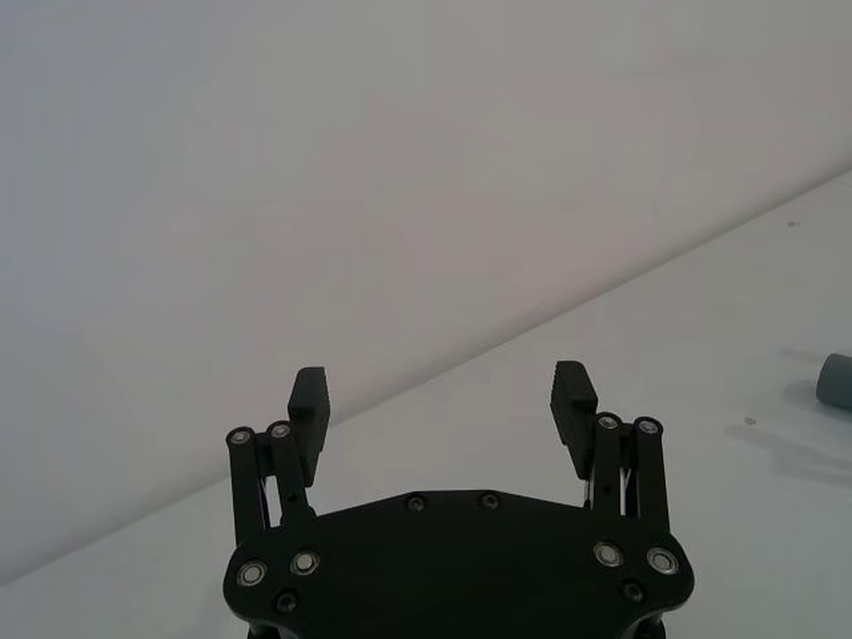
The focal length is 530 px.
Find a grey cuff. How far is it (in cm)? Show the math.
Pixel: (838, 380)
Endpoints: (833, 353), (833, 408)
Span in the image = 408 − 353 = 55 px
Real span ≈ 3.2 cm
Depth = focal length × real span / span in the image = 530 × 3.2 / 55 = 30.8 cm
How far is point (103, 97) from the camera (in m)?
0.248
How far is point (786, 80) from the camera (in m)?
0.519
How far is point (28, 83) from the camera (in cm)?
23.1
